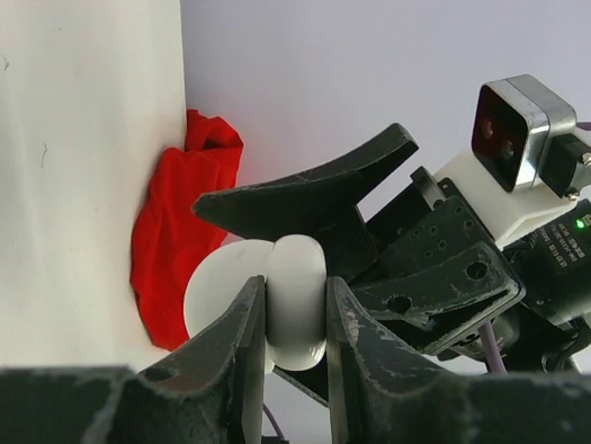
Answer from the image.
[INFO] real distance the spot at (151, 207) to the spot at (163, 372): 41.1 cm.
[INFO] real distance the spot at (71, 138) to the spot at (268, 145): 40.9 cm.
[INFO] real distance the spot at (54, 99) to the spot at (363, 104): 48.1 cm.
